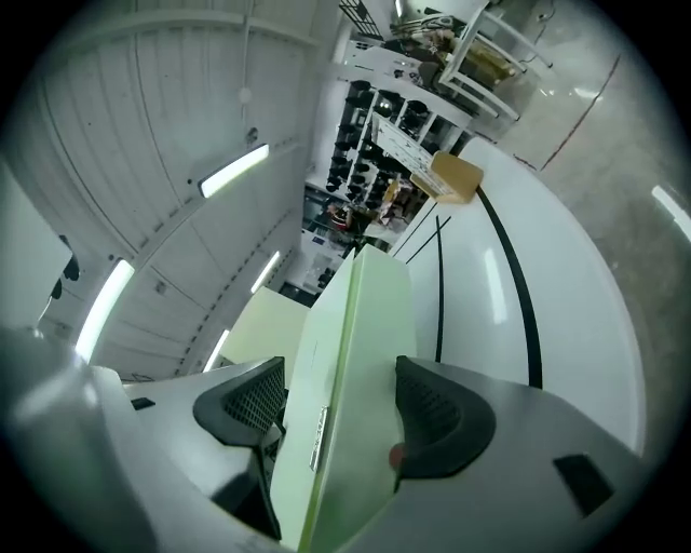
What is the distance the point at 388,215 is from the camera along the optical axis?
2.315 meters

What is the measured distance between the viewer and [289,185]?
11.805ft

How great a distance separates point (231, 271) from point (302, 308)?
3173 mm

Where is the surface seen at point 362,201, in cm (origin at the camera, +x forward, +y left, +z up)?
(295.9, -38.2, 146.6)

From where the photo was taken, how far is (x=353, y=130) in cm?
201.8

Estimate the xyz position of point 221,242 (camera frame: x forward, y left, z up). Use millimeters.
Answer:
(2311, 1984, 582)

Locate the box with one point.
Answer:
(368, 324)

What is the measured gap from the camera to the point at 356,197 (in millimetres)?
2904

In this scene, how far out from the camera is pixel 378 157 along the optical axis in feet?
6.664

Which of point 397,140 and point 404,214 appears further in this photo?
point 404,214

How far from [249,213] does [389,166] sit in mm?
2521

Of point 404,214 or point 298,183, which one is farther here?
point 298,183

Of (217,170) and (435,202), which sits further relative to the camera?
(217,170)

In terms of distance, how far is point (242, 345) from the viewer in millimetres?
393

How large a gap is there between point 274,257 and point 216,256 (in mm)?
1517

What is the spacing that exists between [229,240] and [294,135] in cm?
247.7

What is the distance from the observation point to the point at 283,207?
3.841 metres

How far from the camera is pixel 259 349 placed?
0.401 meters
